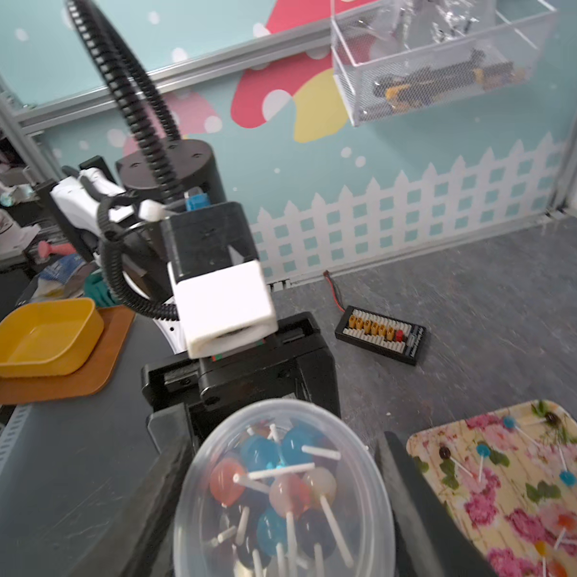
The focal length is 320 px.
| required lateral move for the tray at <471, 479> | right |
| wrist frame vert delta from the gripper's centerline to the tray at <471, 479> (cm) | 30.1 down |
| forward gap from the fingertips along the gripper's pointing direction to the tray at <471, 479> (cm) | 19.7 |
